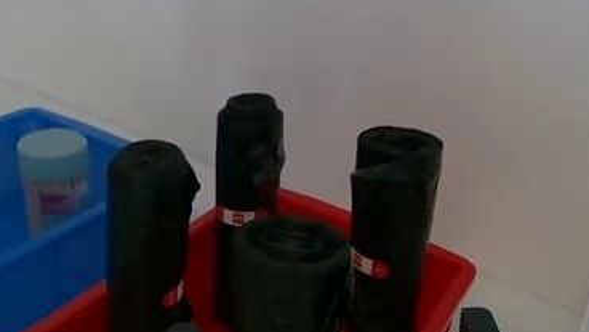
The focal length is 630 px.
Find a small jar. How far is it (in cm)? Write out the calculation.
Location: (53, 154)
Edge pixels: (22, 183), (87, 178)
Size in pixels = √((87 − 22)² + (183 − 178)²) = 65 px
Actual size ≈ 4.6 cm
Distance = focal length × actual size ÷ size in pixels = 630 × 4.6 ÷ 65 = 44.6 cm
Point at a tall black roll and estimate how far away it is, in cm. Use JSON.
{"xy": [394, 178], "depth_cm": 32.8}
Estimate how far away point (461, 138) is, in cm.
48.9
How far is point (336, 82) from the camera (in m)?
0.53
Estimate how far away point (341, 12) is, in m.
0.51
